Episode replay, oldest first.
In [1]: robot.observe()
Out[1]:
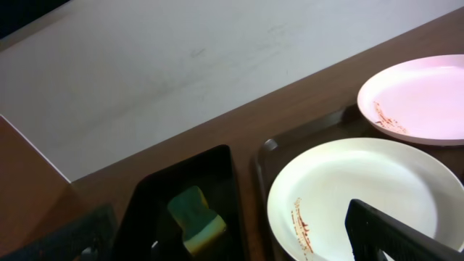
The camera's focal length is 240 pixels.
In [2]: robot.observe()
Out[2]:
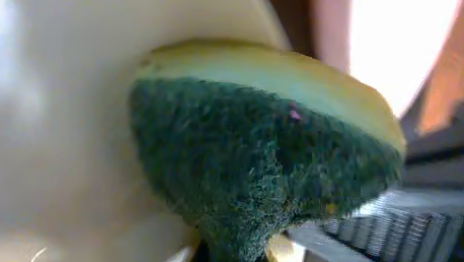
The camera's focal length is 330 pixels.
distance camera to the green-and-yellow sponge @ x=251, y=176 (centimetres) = 7.0
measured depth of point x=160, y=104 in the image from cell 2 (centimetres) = 6.7
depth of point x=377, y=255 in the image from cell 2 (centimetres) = 11.1
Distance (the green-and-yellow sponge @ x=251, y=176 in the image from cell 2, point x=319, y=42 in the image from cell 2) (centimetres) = 7.5
